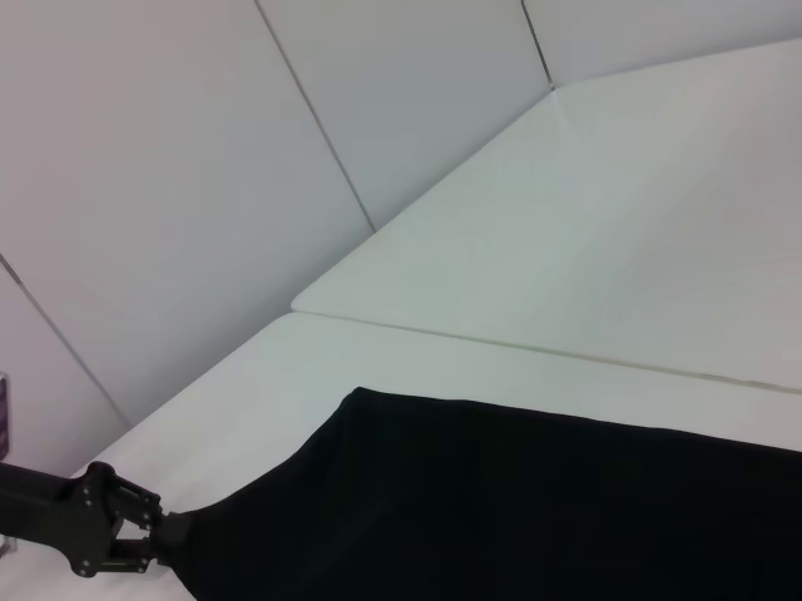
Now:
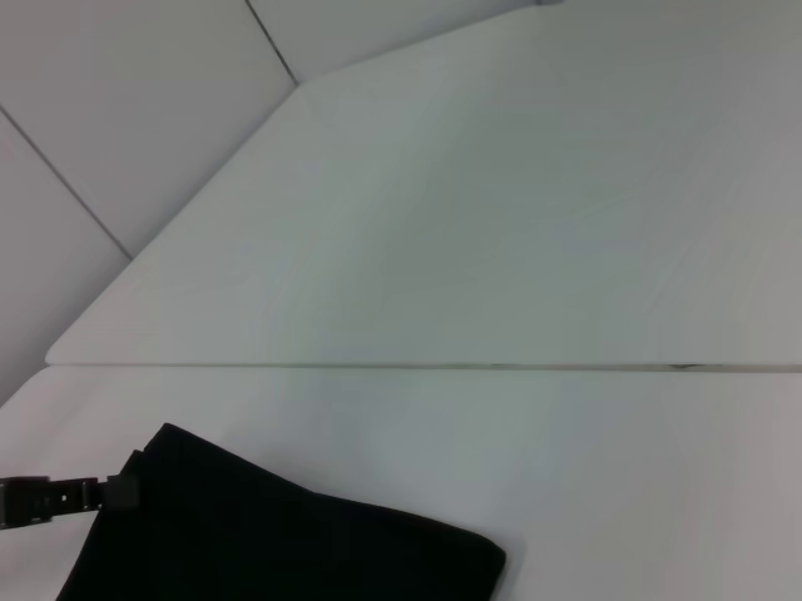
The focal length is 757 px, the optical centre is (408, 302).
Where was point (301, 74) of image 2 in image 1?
[558, 77]
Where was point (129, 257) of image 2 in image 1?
[373, 229]
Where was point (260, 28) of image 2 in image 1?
[527, 29]
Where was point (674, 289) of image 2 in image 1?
out of view
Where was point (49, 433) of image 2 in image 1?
[293, 368]
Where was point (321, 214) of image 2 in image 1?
[567, 211]
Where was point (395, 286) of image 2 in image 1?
[643, 288]
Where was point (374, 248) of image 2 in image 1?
[622, 250]
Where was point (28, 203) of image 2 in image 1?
[300, 165]
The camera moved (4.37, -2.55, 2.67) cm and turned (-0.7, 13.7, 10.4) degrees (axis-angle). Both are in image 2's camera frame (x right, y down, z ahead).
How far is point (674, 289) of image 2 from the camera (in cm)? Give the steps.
Match in image 1: out of view, so can't triangulate
Depth by eye ≈ 45.0 cm
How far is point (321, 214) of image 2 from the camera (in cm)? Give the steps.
Match in image 1: (567, 211)
Lens distortion: small
Corrected for the turn = (567, 211) rotated by (0.7, -13.7, -10.4) degrees = (365, 193)
Parallax in x = 365 - 321 = 44 px
Pixels from centre = 365 - 408 = -43 px
Depth = (focal length × move right - pixels from centre × move ahead) / parallax = (757 × 4.37 - (-43) × 2.67) / 44 = (3308.09 - (-114.81)) / 44 = 3422.9 / 44 = 77.8 cm
